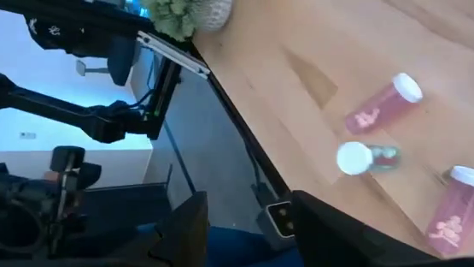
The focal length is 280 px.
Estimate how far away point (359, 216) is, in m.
0.276
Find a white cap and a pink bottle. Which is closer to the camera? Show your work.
White cap: pixel (354, 157), depth ≈ 21.9 cm
Pink bottle: pixel (397, 97), depth ≈ 24.5 cm
Depths: 21.9 < 24.5
Answer: white cap
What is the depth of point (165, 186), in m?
2.735
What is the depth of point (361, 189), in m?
0.275
